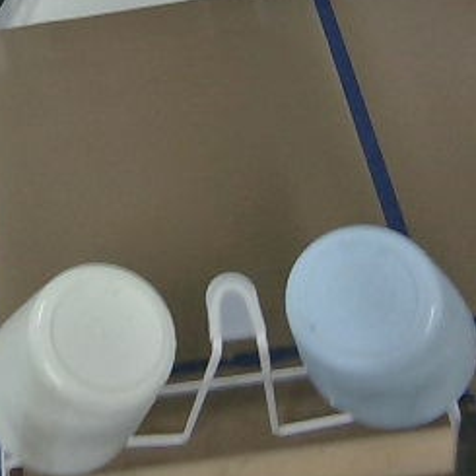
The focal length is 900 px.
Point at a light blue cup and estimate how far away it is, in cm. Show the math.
Position in the image: (383, 329)
Edge pixels: (312, 246), (444, 411)
Apparent size = √((444 − 312)² + (411 − 246)²) = 211 px
Actual size ≈ 9.0 cm
Depth = focal length × actual size ÷ apparent size = 900 × 9.0 ÷ 211 = 38.4 cm
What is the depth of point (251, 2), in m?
0.549
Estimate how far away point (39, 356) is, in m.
0.333
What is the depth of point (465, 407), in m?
0.452
